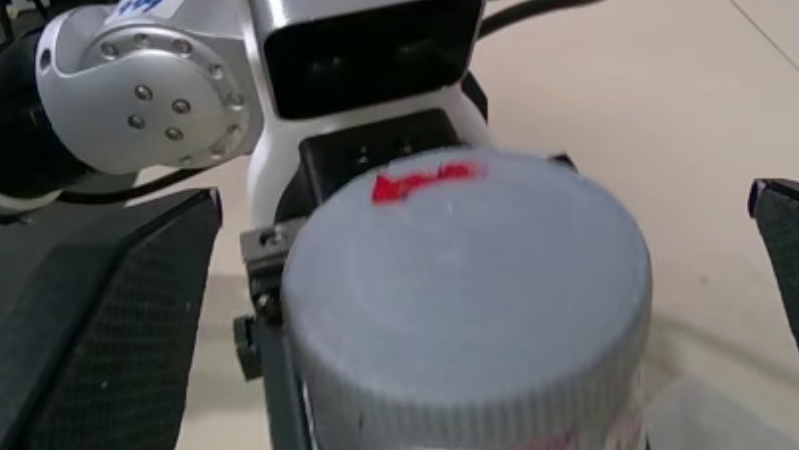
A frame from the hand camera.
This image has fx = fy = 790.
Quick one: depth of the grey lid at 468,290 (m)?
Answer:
0.088
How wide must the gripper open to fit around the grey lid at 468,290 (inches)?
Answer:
1.7
